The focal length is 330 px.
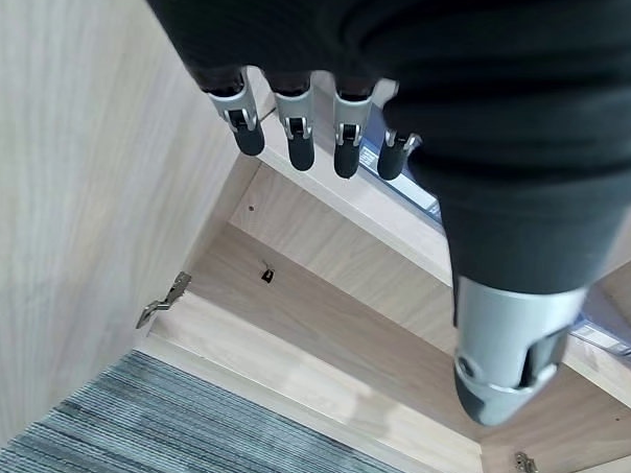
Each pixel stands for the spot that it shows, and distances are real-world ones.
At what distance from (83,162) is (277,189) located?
529mm

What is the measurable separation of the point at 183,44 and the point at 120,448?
0.549 m

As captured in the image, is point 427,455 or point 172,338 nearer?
point 172,338

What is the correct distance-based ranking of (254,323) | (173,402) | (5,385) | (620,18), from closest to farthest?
(620,18), (5,385), (173,402), (254,323)

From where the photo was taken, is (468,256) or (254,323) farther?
(254,323)

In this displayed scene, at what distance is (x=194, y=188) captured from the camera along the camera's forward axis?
1.050 feet

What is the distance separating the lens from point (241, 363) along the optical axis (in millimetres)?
560

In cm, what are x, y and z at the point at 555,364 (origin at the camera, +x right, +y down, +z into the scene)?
(6.2, 3.3, 8.0)

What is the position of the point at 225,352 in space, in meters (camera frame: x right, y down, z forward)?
(-0.157, 0.202, 0.558)

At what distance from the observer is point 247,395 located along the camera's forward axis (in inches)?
22.38

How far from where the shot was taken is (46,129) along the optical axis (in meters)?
0.163

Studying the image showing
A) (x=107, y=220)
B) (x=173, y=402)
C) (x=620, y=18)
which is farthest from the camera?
(x=173, y=402)

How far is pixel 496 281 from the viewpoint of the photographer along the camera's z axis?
7.0cm

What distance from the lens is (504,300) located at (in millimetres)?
71

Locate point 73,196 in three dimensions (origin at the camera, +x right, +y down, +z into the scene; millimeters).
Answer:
(-148, -24, 205)

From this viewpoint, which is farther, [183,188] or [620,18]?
[183,188]

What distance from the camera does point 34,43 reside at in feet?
0.438

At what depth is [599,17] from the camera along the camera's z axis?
1.75 inches

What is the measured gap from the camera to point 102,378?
1.589 feet

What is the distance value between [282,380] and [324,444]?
0.153 metres

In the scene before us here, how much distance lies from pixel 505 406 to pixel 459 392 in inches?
0.50

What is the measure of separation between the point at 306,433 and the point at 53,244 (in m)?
0.543

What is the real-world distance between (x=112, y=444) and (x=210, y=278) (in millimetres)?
297
